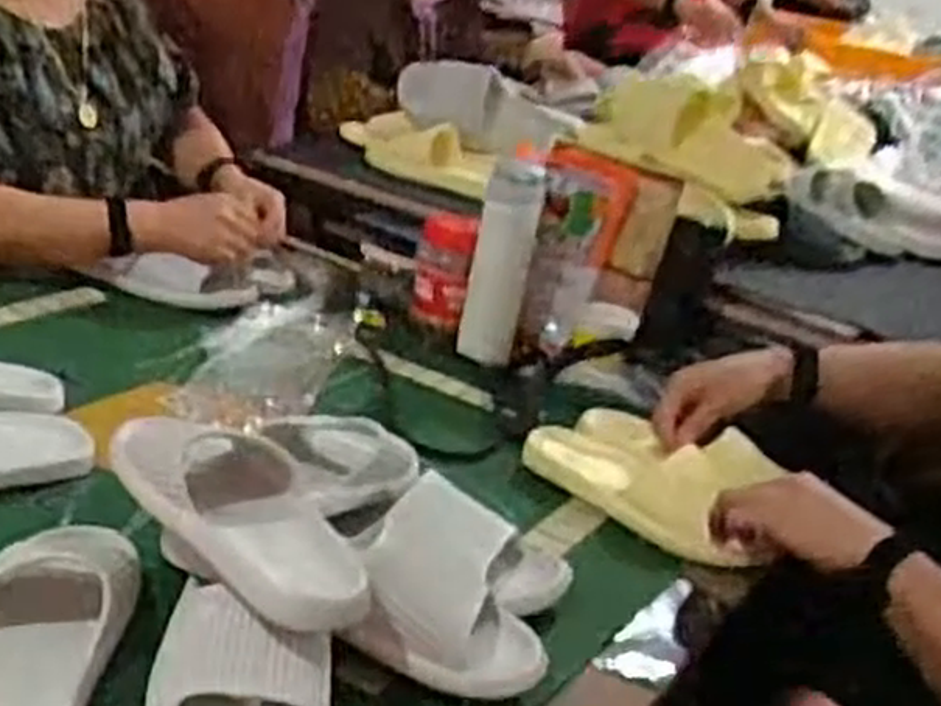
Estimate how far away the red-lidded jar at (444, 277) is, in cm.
150.2
